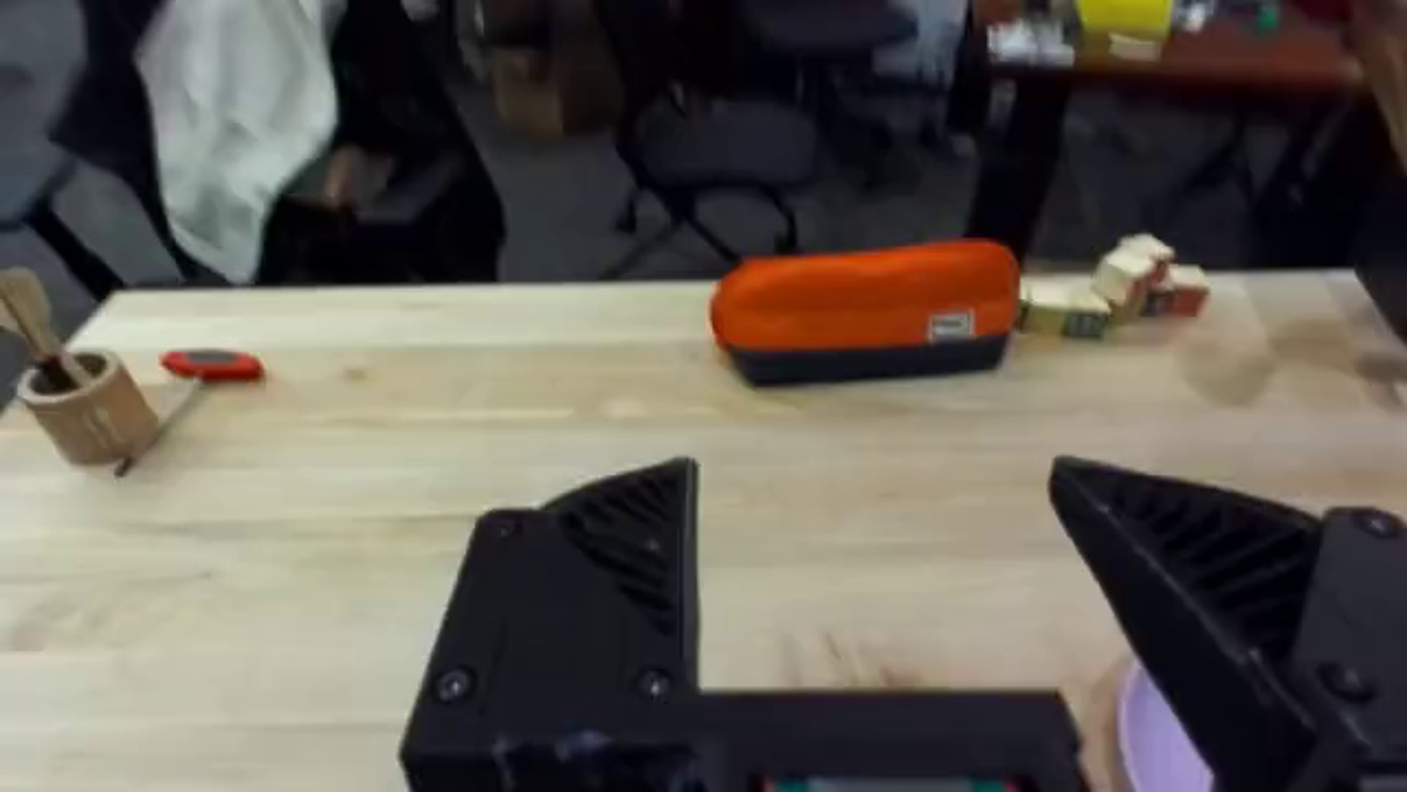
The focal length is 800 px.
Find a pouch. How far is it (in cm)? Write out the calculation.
Position in the image: (867, 309)
Edges: (711, 324), (1018, 301)
Span in the image = sqrt((1018 - 711)**2 + (324 - 301)**2) = 308 px
Physical span ~ 22.6 cm
Distance = focal length * physical span / span in the image = 800 * 22.6 / 308 = 58.7 cm
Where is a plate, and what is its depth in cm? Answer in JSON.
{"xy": [1144, 738], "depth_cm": 38.4}
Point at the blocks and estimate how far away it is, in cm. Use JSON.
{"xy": [1122, 287], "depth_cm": 60.2}
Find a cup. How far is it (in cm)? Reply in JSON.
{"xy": [91, 408], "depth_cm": 49.2}
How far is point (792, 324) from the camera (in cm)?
58.4
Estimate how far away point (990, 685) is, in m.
0.413
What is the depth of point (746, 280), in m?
0.577
